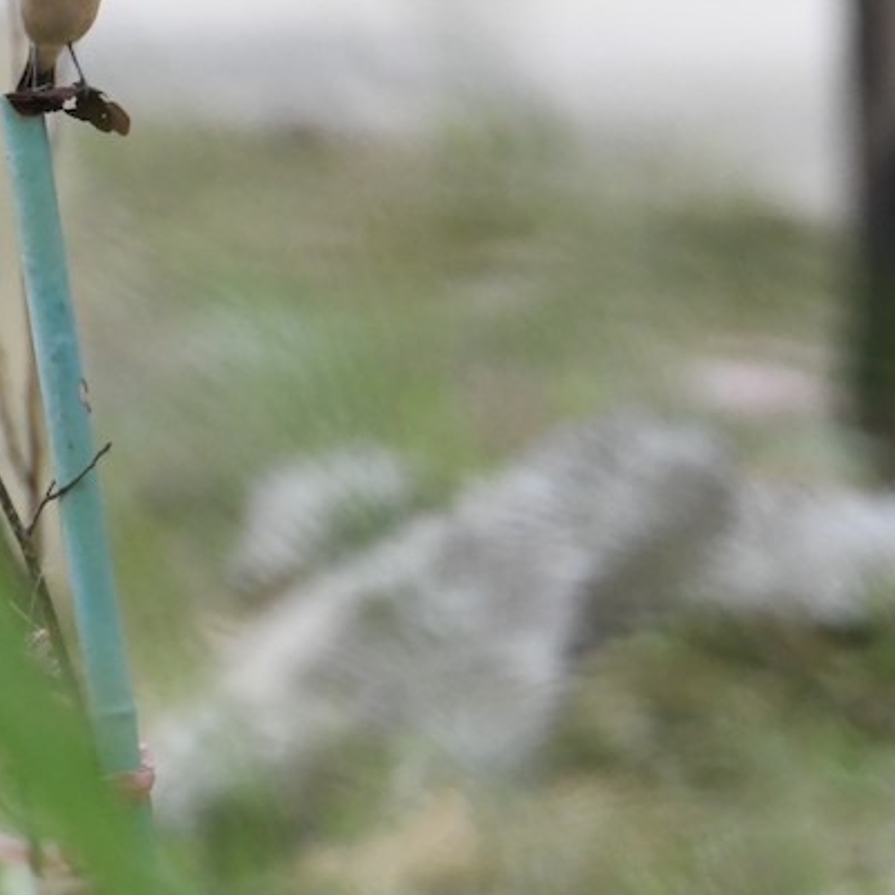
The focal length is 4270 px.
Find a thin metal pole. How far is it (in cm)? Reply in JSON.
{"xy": [72, 449], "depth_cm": 226.6}
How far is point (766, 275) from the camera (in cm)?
291.5
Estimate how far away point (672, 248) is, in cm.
305.1
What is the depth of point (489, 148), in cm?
333.9
